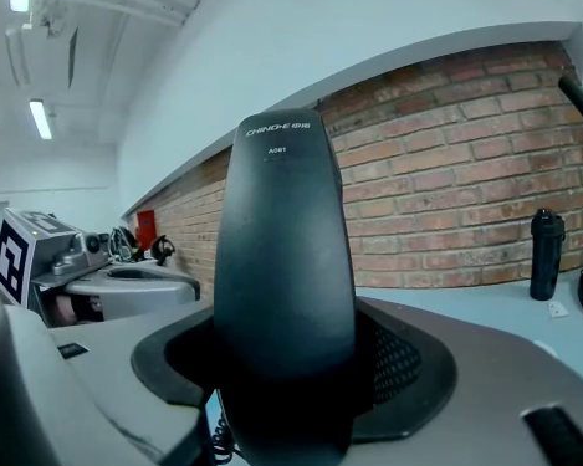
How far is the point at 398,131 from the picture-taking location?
1.498 feet

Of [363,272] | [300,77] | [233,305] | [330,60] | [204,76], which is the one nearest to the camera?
[233,305]

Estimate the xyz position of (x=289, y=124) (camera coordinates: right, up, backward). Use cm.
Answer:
(-0.1, 6.1, -9.4)

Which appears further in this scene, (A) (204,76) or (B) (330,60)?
(A) (204,76)

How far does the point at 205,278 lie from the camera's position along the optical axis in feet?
4.206

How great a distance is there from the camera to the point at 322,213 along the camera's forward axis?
83 mm

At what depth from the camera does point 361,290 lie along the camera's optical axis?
610mm

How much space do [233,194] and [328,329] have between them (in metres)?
0.073

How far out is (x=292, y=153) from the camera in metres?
0.091

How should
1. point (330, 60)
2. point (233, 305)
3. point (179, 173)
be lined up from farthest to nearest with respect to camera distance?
point (179, 173), point (330, 60), point (233, 305)

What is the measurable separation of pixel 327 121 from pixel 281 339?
0.675 m

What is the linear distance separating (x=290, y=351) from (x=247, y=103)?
0.761 meters

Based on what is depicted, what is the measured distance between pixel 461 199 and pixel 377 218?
0.252 meters

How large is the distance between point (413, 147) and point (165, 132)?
149.8cm

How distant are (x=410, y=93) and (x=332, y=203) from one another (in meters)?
0.604

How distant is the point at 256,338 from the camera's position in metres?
0.070

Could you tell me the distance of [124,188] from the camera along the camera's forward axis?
90.49 inches

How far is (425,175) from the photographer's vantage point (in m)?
0.446

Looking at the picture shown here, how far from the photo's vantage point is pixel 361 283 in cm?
62.8

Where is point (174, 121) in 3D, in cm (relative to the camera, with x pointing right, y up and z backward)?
(-78.0, 71.0, -97.9)

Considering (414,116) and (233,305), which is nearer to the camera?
(233,305)

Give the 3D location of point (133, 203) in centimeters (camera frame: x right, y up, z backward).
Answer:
(-204.8, 31.6, -199.8)

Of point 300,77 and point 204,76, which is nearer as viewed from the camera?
point 300,77
